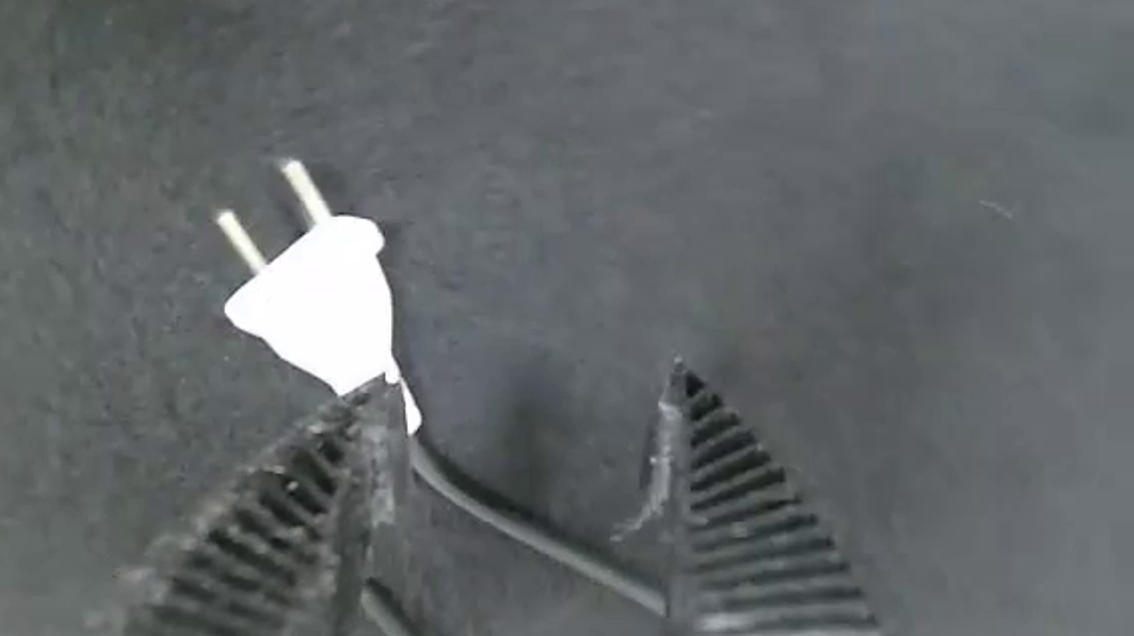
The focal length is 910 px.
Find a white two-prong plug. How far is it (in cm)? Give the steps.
Position in the image: (320, 297)
Edge pixels: (286, 360), (385, 241)
Apparent size = sqrt((385 - 286)**2 + (360 - 241)**2) = 155 px
Real size ~ 2.9 cm
Depth = focal length * real size / apparent size = 910 * 2.9 / 155 = 17.0 cm
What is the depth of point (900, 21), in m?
0.147
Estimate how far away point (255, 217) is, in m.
0.152
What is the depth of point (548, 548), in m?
0.184
